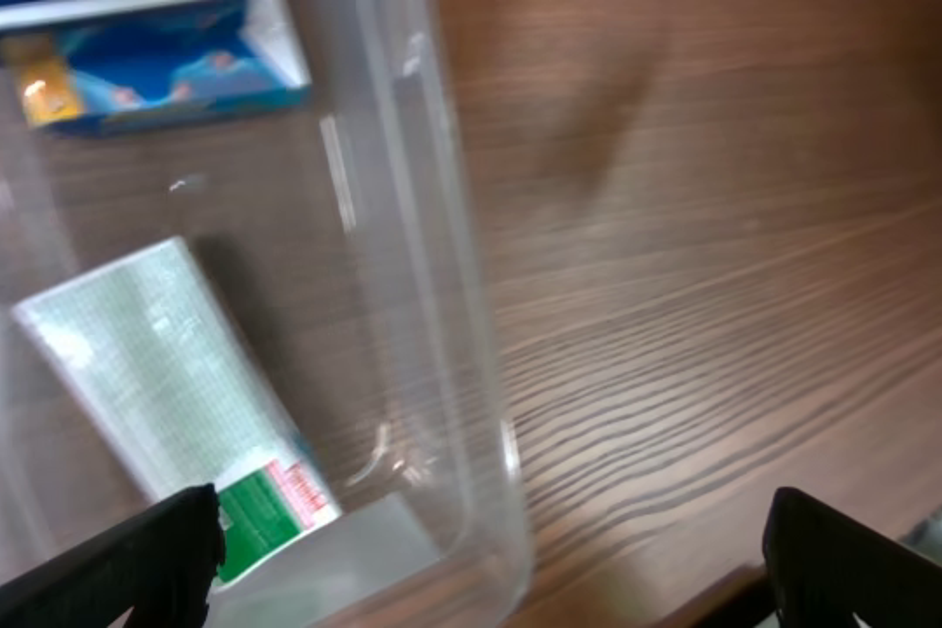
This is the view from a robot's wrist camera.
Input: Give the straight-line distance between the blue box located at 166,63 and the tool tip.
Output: 171 mm.
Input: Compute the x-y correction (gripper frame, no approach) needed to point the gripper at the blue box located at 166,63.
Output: 102 mm left; 66 mm up.
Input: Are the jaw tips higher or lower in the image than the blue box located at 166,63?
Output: Lower.
